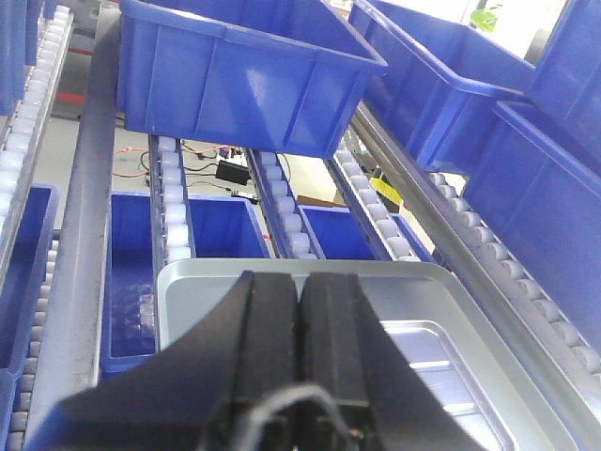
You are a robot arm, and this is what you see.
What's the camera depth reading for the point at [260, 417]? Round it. Looking through the camera, the point at [260, 417] is about 0.07 m away.
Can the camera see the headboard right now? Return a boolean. false
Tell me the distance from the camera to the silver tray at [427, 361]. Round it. The silver tray at [427, 361] sits 0.44 m from the camera.
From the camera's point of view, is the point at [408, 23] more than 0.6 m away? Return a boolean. true
